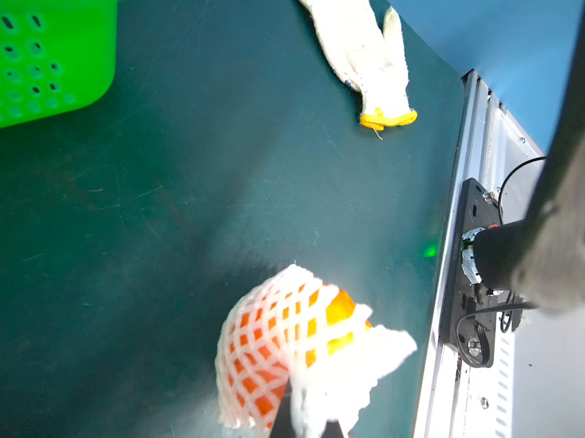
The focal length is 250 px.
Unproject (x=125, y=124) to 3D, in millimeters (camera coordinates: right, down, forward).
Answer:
(-99, -53, 157)

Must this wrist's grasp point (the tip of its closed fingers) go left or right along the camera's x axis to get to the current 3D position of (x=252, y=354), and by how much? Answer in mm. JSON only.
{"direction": "left", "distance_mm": 21}

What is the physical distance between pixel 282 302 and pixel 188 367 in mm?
77

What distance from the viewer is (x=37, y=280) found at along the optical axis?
0.403 feet

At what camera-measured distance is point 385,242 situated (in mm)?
217

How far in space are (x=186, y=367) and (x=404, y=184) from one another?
234mm

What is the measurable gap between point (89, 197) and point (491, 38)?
49.2 centimetres

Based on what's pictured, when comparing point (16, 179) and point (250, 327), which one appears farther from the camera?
point (16, 179)

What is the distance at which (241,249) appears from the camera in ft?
0.539

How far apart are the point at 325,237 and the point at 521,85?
414mm

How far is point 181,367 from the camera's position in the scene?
13.5cm

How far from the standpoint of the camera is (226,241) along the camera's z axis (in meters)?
0.162

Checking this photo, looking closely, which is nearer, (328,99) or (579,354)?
(328,99)

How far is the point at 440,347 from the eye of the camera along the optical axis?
21.4 centimetres

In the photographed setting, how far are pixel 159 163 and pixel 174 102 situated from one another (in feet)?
0.141

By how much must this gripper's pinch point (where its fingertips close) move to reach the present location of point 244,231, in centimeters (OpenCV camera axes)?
(-3.8, -4.7, 7.6)

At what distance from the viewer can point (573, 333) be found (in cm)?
31.1

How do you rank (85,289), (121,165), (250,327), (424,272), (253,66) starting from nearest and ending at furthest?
1. (250,327)
2. (85,289)
3. (121,165)
4. (253,66)
5. (424,272)

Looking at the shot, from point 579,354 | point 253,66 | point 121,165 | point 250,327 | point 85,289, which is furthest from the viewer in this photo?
point 579,354

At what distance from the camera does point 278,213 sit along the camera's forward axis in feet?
0.596

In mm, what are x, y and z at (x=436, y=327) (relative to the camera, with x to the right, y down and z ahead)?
(134, 95, 216)

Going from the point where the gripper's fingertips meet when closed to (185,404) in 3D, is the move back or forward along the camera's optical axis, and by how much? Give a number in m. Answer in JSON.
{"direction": "forward", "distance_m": 0.039}

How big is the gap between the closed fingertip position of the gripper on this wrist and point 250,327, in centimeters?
2.9

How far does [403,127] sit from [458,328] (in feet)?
0.653

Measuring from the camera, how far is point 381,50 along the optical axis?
0.267m

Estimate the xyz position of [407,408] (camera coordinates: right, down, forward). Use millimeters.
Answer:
(92, 143, 184)
